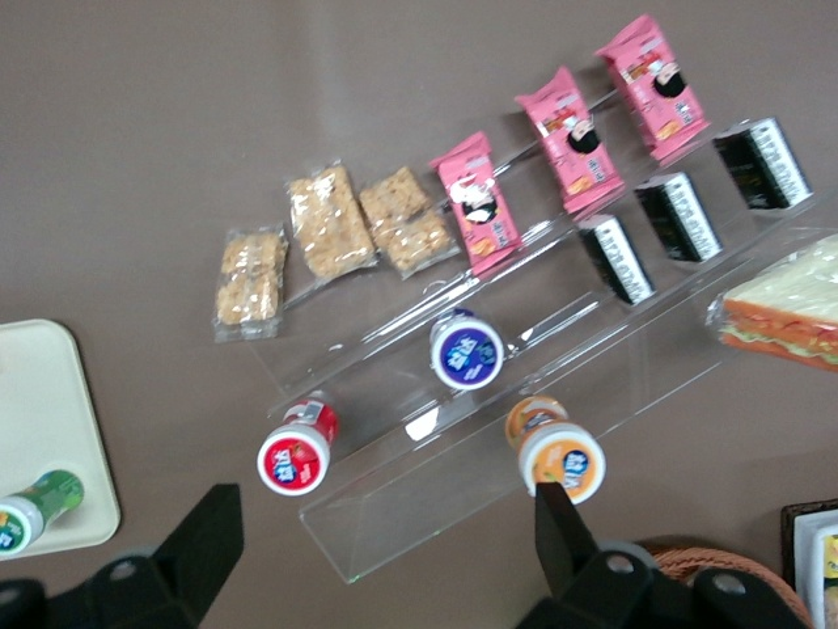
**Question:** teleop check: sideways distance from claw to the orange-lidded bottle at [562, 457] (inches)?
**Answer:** right 4 in

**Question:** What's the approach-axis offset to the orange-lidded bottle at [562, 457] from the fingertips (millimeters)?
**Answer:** 176 mm

